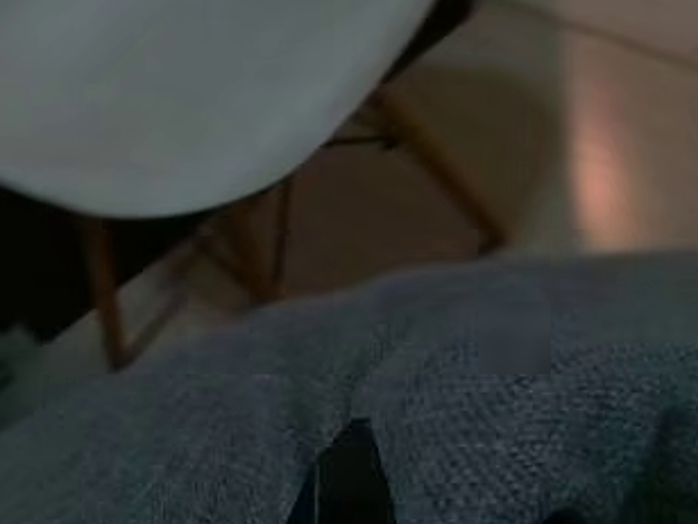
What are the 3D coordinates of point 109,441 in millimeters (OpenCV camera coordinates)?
(-37, 28, 139)

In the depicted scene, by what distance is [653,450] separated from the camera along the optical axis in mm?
93

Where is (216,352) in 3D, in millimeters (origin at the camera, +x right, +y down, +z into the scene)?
(-22, 15, 153)

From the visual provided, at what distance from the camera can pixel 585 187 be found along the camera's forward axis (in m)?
1.014

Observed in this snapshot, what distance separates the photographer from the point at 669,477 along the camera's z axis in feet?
0.321

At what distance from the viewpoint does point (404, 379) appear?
0.331 ft

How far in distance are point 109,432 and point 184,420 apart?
0.049 ft

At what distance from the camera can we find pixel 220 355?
0.151 metres

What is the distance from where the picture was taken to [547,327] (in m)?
0.106

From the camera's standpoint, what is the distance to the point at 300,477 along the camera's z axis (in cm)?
11.1

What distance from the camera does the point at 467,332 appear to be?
0.109m

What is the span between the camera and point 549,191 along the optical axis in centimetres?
102.5

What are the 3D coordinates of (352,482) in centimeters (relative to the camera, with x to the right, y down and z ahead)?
(0.0, 2.1, 8.5)
